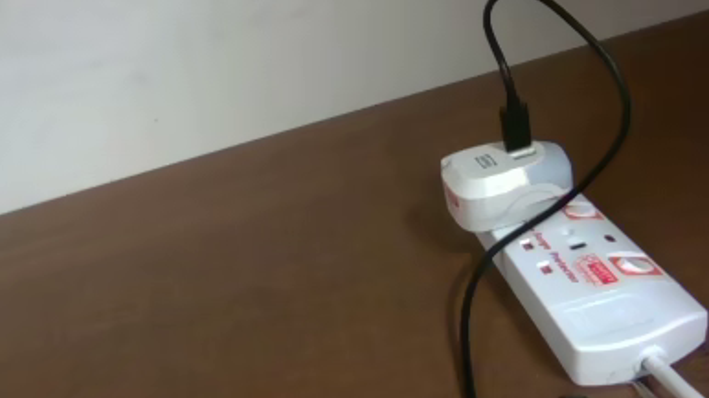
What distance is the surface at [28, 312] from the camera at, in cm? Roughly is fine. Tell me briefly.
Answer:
The z-distance from the camera to the surface at [28, 312] is 43cm.
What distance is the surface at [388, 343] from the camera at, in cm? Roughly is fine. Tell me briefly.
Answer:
The z-distance from the camera to the surface at [388, 343] is 34cm.
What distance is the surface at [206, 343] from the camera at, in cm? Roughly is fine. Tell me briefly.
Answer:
The z-distance from the camera to the surface at [206, 343] is 37cm.
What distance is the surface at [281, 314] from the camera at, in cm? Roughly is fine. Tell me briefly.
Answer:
The z-distance from the camera to the surface at [281, 314] is 38cm.
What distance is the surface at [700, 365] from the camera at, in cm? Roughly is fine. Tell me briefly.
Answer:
The z-distance from the camera to the surface at [700, 365] is 30cm.
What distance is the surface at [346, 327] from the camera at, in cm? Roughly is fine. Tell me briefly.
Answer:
The z-distance from the camera to the surface at [346, 327] is 36cm.
